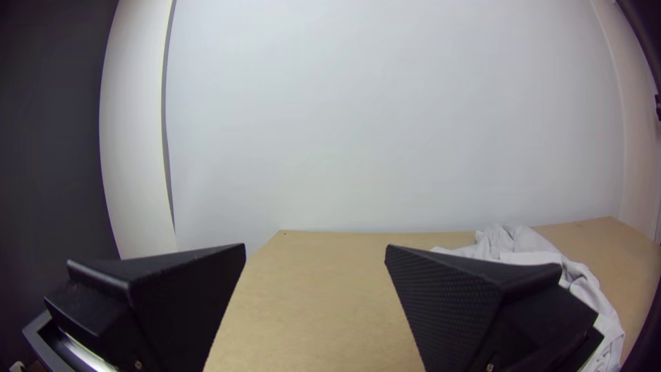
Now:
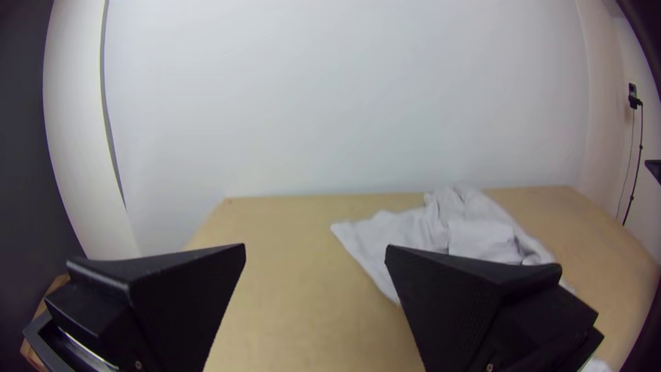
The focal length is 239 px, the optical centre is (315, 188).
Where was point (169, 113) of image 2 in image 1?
[229, 142]
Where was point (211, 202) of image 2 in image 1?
[264, 233]
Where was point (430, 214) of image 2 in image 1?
[482, 249]
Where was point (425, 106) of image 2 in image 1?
[475, 144]
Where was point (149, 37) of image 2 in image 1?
[212, 68]
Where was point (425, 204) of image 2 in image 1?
[476, 242]
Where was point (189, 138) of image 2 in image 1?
[248, 169]
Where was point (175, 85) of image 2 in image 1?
[238, 116]
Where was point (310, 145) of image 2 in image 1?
[368, 182]
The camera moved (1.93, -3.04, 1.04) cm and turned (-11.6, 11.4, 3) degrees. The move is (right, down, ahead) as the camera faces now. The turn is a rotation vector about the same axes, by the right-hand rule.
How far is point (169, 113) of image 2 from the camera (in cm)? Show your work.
Same point in image 1: (229, 142)
Lens distortion: too large to triangulate
Estimated depth ≈ 49.4 cm
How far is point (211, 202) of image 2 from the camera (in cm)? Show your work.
Same point in image 1: (264, 233)
Lens distortion: too large to triangulate
Estimated depth ≈ 59.0 cm
